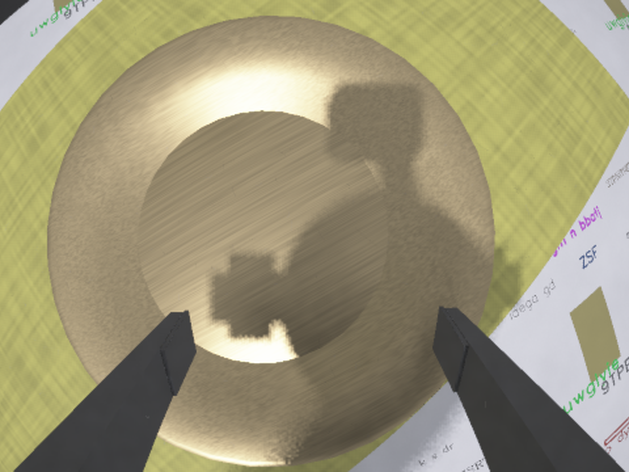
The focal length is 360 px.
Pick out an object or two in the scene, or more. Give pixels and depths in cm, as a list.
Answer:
- plate (273, 234): 16.2 cm

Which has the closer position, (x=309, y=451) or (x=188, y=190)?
(x=309, y=451)

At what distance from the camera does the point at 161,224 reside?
0.162m

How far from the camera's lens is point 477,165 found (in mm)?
146

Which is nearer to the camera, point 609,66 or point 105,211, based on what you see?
point 105,211

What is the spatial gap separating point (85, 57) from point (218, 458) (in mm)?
235

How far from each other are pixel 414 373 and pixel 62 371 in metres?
0.186

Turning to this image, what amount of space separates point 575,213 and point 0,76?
0.390 meters

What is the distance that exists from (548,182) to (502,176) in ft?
0.101

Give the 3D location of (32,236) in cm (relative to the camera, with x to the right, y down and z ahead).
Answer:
(-16.3, 0.0, 16.6)

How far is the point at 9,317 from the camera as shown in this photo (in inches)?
6.36

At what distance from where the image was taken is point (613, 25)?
181 mm

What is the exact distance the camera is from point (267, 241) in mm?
162

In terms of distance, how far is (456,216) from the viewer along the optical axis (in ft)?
0.493

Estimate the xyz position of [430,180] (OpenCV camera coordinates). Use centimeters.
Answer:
(5.2, -2.5, 15.5)

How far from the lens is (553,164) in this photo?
16.9 cm

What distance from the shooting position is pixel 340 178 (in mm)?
164
